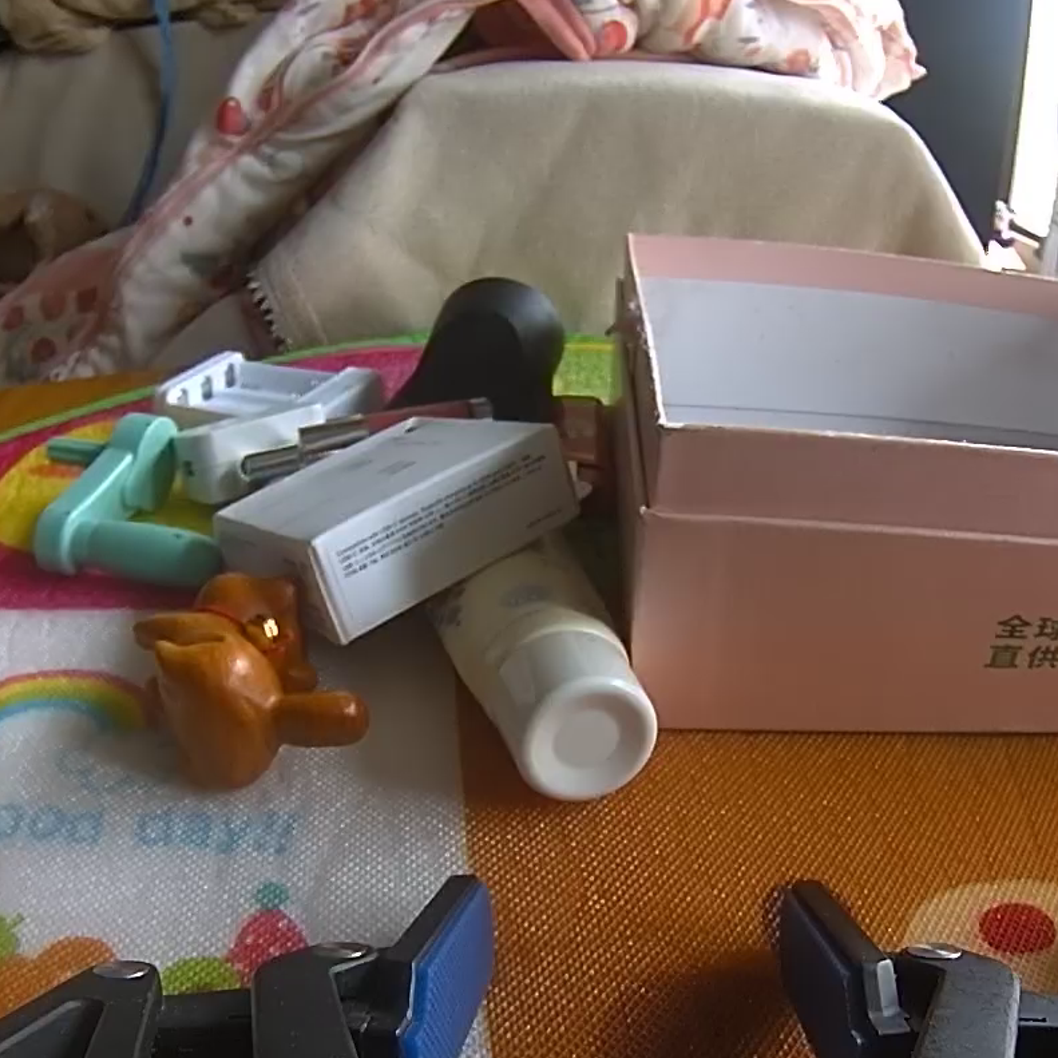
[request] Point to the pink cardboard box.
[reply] (1015,603)
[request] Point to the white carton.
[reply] (400,523)
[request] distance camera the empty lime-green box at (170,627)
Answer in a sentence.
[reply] I can't find the empty lime-green box in this picture.
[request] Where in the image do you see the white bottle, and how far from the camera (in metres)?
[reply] (554,677), 0.181 metres
